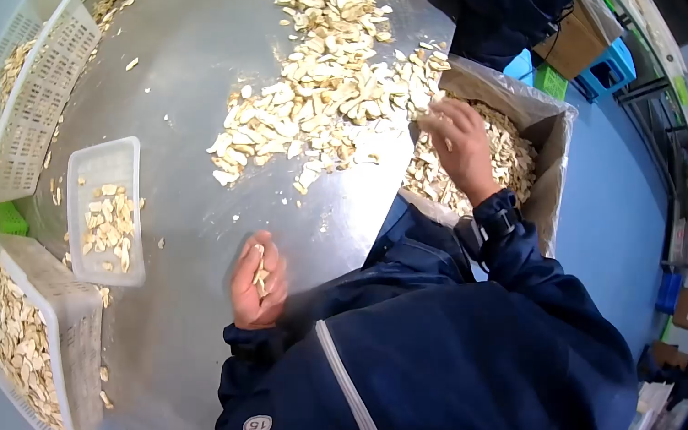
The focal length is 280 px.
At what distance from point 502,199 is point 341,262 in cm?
26.0

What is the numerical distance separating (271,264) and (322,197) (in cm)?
12.8

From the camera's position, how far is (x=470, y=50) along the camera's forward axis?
0.55 meters

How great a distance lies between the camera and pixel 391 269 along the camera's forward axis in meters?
0.41

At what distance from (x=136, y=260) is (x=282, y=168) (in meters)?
0.30

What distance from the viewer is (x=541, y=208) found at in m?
0.60

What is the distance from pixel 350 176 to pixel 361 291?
17.1cm

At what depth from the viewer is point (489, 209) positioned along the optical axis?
1.198ft

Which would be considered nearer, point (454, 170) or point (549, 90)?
point (454, 170)

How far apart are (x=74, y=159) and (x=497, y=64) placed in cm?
98.9

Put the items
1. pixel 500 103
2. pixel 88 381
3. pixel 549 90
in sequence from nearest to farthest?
pixel 88 381
pixel 500 103
pixel 549 90

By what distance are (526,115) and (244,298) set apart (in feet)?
2.50

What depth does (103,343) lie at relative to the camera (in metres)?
0.38

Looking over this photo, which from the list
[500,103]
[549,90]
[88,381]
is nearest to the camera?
[88,381]

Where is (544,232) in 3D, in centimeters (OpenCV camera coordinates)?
(47.0, 4.0, 53.4)

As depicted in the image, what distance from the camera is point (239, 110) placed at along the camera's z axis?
40.7 cm

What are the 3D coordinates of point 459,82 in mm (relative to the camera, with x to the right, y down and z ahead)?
(318, -347, 648)

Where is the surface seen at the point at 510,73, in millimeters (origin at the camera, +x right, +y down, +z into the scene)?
(548, -439, 699)

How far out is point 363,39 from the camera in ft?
1.38

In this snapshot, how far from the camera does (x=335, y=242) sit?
0.43 metres

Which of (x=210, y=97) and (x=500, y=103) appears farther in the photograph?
(x=500, y=103)

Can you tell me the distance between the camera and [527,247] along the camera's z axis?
332 mm

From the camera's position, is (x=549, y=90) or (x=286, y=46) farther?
(x=549, y=90)
